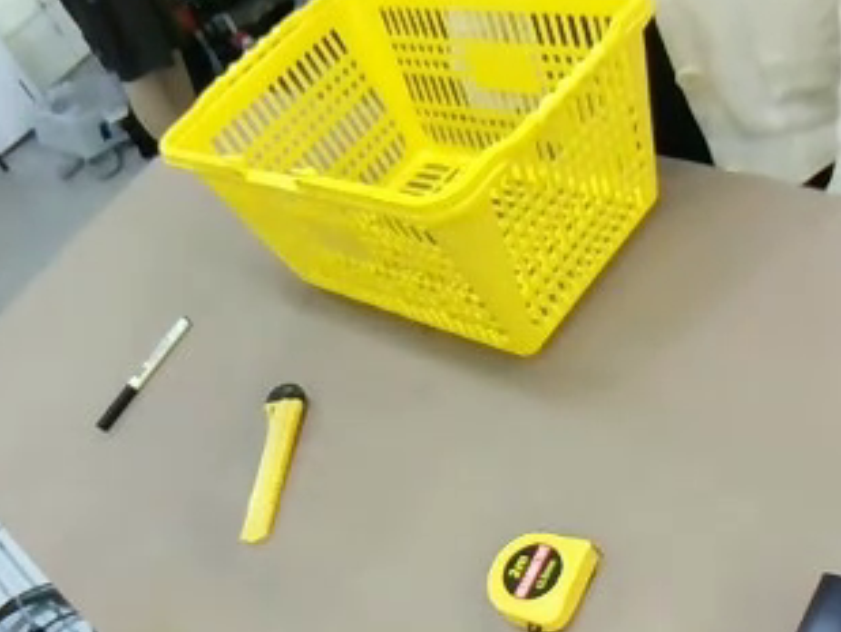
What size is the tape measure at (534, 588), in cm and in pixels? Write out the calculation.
Actual size: about 5.9 cm
Edges: (516, 625), (560, 537)
Size in the image = sqrt((560 - 516)^2 + (625 - 537)^2) = 98 px
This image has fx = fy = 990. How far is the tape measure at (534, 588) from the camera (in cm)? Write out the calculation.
Distance = focal length * actual size / size in the image = 990 * 5.9 / 98 = 59.6 cm
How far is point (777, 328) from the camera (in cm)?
65.3
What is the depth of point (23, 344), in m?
1.210
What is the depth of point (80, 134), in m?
3.407
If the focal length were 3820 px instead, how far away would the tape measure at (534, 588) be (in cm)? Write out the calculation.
Distance = focal length * actual size / size in the image = 3820 * 5.9 / 98 = 230.0 cm
